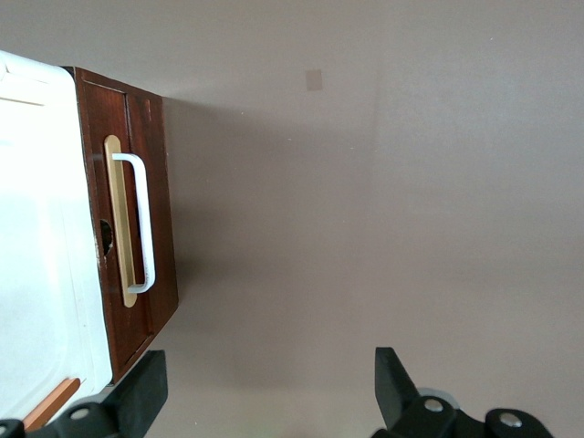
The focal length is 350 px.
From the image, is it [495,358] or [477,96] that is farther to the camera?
[495,358]

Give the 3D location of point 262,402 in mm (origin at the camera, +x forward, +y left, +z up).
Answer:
(648, 59, -329)

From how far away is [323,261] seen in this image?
58.1 cm

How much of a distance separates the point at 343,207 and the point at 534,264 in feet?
1.067

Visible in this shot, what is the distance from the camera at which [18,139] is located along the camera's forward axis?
0.277 metres

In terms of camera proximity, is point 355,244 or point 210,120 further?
point 355,244

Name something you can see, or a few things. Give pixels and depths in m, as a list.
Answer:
- white U-shaped handle (144, 219): 0.419 m

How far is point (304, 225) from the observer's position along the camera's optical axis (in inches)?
22.38

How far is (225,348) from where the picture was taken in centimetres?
62.4

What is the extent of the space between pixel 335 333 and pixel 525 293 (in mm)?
322

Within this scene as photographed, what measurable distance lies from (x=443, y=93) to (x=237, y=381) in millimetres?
588

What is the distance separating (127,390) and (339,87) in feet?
1.618

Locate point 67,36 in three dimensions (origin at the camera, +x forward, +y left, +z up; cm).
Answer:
(51.4, 33.1, 27.5)

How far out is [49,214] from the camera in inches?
12.15

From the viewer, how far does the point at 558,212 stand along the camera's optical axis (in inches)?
21.65

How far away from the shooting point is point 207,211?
0.568 meters

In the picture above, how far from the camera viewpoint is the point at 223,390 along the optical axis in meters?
0.645
